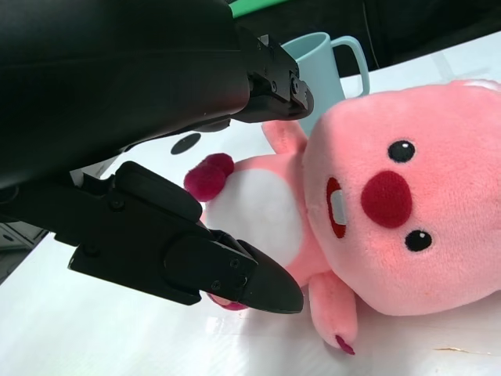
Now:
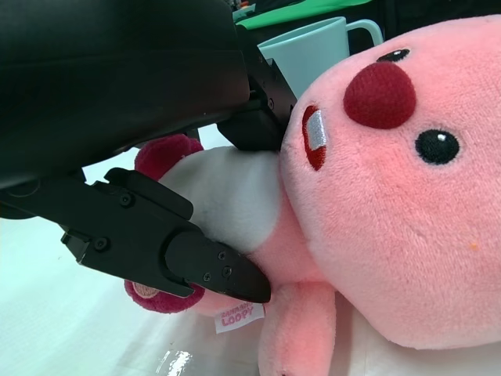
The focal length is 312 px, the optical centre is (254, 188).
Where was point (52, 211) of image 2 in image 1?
on the gripper
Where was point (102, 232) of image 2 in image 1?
on the gripper
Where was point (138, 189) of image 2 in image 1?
on the gripper
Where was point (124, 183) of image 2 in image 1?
on the gripper
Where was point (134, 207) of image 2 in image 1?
on the gripper
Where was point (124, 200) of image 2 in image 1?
on the gripper
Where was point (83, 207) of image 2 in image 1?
on the gripper
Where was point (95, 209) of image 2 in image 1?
on the gripper
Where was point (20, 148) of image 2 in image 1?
on the gripper
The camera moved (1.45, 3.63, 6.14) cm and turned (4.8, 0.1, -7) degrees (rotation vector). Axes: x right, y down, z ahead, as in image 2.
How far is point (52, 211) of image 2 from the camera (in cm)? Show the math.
Match in image 1: it moves with the camera, so can't triangulate
Depth ≈ 7.1 cm
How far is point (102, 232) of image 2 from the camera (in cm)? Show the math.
Match in image 1: it moves with the camera, so can't triangulate
Depth ≈ 7.9 cm
